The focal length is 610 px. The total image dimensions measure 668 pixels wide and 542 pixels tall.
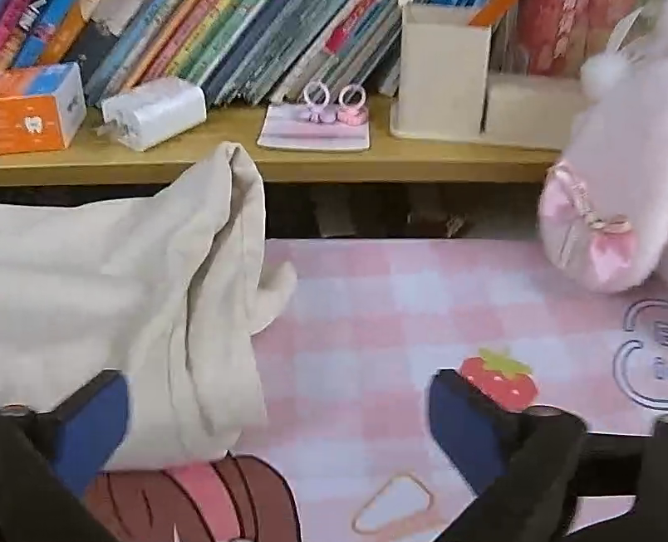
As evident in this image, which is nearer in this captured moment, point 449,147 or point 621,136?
point 621,136

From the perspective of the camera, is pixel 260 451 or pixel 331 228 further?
pixel 331 228

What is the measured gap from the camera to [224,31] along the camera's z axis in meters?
0.367

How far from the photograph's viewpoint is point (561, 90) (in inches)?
14.08

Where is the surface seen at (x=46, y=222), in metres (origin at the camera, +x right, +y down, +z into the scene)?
(-0.148, -0.024, 0.296)

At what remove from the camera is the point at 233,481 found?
0.754 feet

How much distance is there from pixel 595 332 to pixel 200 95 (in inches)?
10.43

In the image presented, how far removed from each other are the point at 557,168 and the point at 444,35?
0.097m

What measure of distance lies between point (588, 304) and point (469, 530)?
10.82 inches

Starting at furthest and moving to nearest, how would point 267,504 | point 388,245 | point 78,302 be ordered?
point 388,245 > point 78,302 > point 267,504

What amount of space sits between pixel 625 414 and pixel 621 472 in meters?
0.198

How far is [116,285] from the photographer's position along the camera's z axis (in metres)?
0.261

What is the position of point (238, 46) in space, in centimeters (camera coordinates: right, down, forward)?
(-5.9, -14.1, 36.9)

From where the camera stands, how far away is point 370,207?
1.249 feet

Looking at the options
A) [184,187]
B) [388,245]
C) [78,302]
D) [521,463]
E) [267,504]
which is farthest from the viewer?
[388,245]

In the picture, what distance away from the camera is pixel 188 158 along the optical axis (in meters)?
0.350

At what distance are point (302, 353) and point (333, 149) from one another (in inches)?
4.98

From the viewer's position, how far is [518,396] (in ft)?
0.873

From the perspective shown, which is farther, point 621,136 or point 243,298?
point 621,136

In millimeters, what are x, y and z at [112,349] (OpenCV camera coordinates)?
(-84, 31, 226)

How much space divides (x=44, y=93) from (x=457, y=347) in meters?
0.274

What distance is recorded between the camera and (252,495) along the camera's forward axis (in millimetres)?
226

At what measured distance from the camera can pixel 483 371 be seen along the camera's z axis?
0.909 ft
